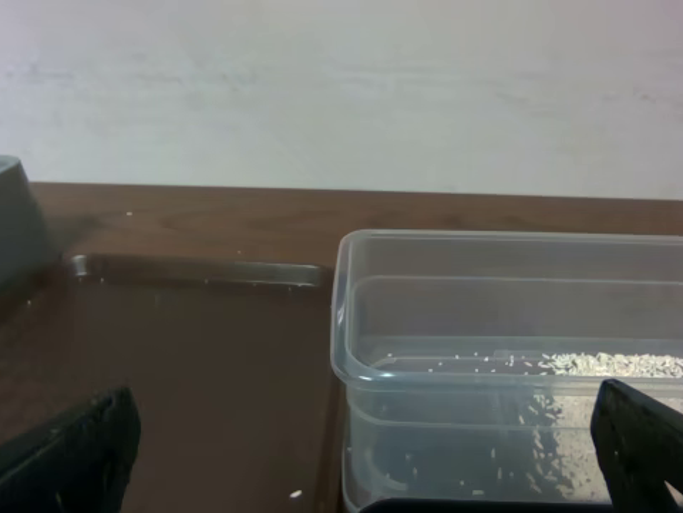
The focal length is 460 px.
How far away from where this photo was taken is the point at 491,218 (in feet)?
1.77

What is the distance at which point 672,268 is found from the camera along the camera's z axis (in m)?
0.29

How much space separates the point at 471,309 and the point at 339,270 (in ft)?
0.38

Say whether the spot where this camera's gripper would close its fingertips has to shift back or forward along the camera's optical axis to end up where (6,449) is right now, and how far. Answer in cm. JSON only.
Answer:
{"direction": "back", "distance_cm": 2.5}

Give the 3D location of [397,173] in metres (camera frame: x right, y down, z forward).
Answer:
(0.073, -0.108, 0.595)

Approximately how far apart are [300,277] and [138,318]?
0.459 feet

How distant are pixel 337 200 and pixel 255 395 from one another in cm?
32.2

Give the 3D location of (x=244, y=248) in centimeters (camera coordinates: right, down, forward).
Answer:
(-10.0, -0.8, 48.1)

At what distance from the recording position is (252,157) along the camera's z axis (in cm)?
60.2

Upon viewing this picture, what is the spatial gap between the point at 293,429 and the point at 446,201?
1.252 ft

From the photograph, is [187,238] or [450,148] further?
[450,148]

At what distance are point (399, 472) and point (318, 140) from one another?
0.43m

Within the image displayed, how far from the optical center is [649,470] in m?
0.07

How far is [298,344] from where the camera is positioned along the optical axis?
355 mm

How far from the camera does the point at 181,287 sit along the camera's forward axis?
42.2 cm

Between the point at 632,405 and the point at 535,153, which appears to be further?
the point at 535,153

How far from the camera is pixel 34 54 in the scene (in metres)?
0.56

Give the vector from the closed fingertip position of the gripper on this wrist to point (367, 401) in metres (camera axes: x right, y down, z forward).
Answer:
(0.009, 0.029, 0.108)

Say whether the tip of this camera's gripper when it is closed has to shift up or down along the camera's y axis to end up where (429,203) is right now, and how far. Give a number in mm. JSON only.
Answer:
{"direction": "up", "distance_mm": 102}

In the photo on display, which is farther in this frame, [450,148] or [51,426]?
[450,148]

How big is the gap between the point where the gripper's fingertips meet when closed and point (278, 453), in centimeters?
20.1

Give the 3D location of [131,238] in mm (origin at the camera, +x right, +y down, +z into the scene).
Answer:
(-224, -19, 499)

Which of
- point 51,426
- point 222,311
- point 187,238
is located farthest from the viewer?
point 187,238

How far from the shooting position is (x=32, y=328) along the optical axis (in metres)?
0.37

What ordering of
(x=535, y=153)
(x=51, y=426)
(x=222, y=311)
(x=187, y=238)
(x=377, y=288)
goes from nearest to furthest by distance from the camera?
(x=51, y=426)
(x=377, y=288)
(x=222, y=311)
(x=187, y=238)
(x=535, y=153)

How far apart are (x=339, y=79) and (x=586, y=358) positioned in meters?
0.40

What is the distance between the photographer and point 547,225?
1.723 ft
